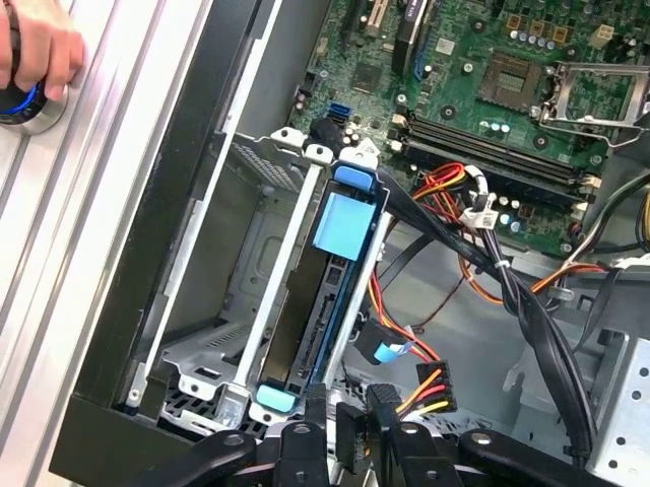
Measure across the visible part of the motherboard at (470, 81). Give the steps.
Actual span ≈ 24.3 cm
Edges: (323, 27), (619, 137)
Span in pixels = √((619 − 323)² + (137 − 27)²) = 316 px
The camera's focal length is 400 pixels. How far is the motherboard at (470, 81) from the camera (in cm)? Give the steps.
Depth = focal length × actual span ÷ span in pixels = 400 × 24.3 ÷ 316 = 30.8 cm
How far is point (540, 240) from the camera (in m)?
0.31
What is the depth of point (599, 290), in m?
0.24
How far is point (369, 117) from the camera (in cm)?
32.4
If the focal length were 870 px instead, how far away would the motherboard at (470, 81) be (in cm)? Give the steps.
Depth = focal length × actual span ÷ span in pixels = 870 × 24.3 ÷ 316 = 66.9 cm
